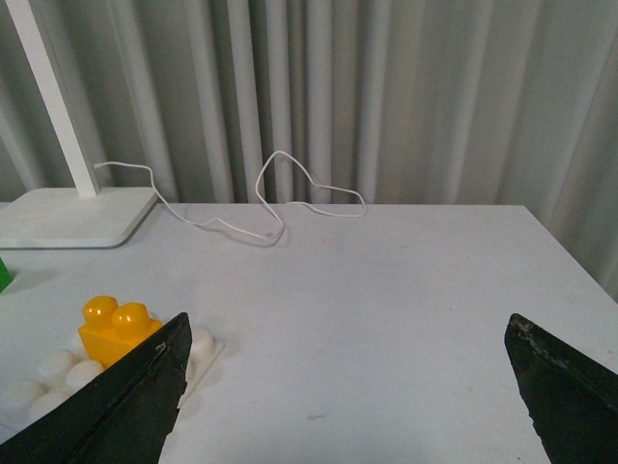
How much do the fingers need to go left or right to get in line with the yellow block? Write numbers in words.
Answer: left sixteen centimetres
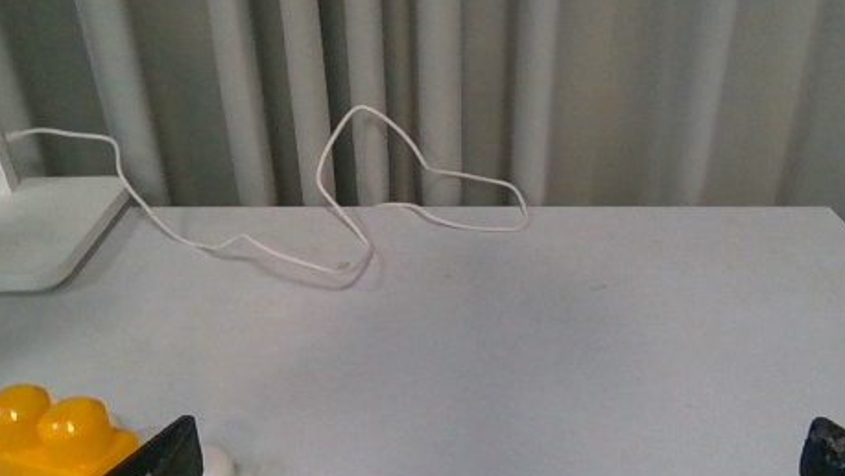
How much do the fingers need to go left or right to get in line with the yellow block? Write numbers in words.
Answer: left sixteen centimetres
